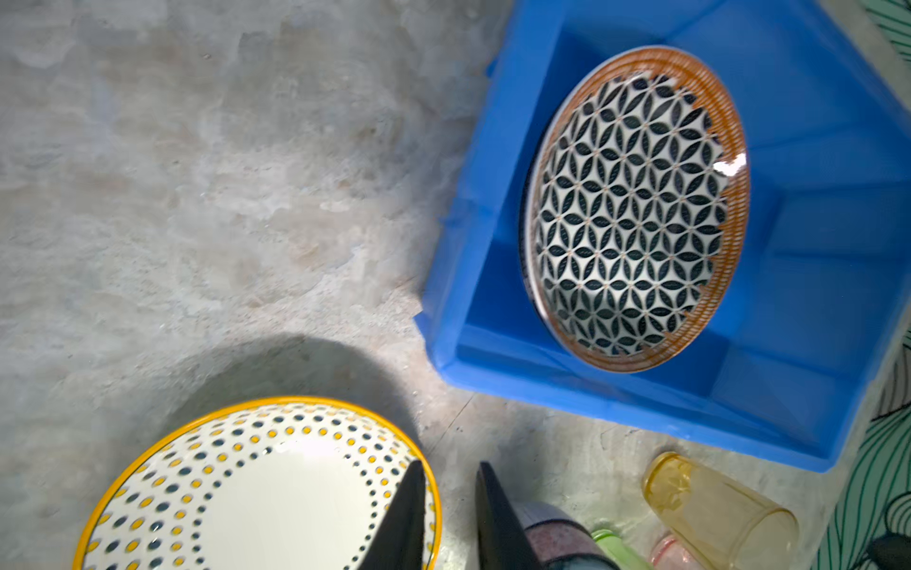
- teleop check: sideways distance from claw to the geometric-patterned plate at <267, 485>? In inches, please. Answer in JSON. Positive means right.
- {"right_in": -4.8}
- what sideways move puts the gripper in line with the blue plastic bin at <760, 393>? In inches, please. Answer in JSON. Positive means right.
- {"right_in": 11.8}
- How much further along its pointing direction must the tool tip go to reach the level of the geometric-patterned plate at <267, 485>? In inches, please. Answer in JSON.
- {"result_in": 3.1}
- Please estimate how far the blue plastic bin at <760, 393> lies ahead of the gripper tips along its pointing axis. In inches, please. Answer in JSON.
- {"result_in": 6.5}
